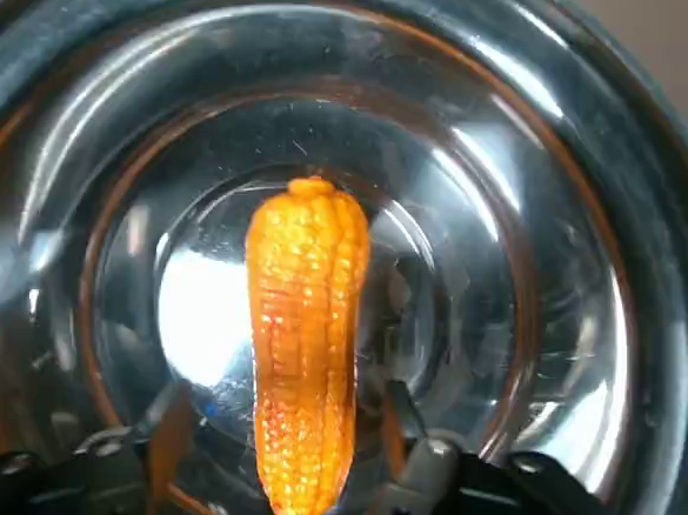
Q: how far are the fingertips from the corn @ (306, 339)?
around 23 mm
